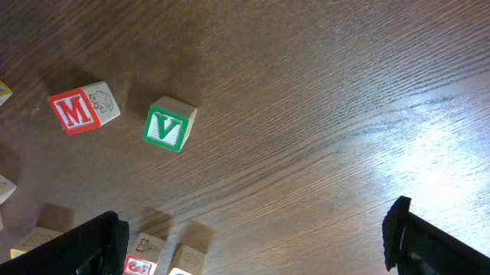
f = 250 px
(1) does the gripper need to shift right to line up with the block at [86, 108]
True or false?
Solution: false
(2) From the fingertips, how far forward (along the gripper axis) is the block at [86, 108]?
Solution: 97 millimetres from the fingertips.
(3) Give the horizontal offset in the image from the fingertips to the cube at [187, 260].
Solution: 57 millimetres to the left to line up with the cube at [187, 260].
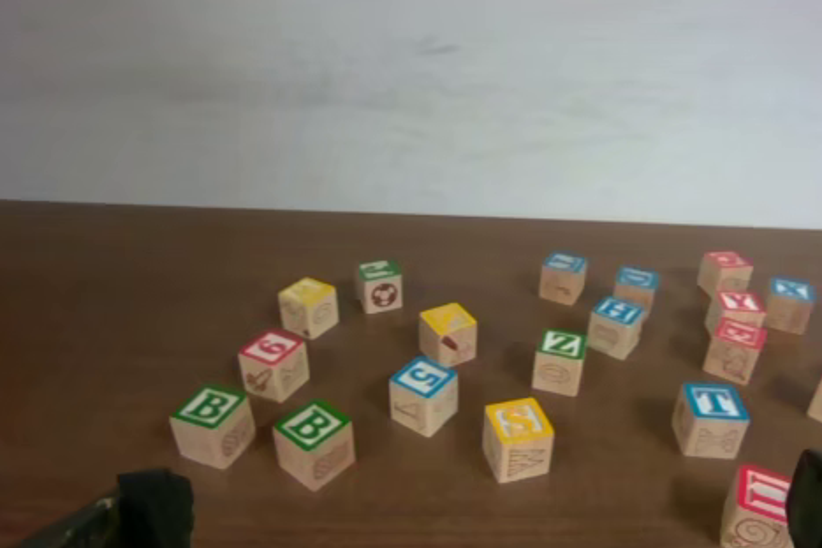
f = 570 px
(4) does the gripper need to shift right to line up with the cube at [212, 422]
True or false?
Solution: false
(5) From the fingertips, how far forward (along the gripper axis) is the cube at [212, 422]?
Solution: 171 millimetres from the fingertips.
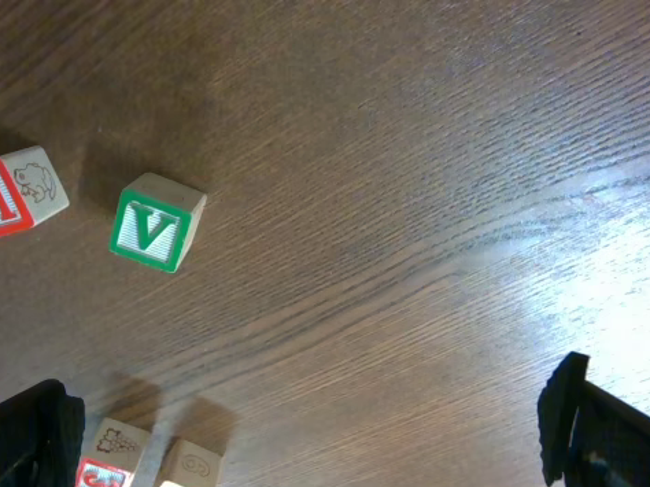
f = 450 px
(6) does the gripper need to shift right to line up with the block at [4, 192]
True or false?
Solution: false
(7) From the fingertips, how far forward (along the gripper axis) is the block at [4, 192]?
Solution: 98 millimetres from the fingertips.
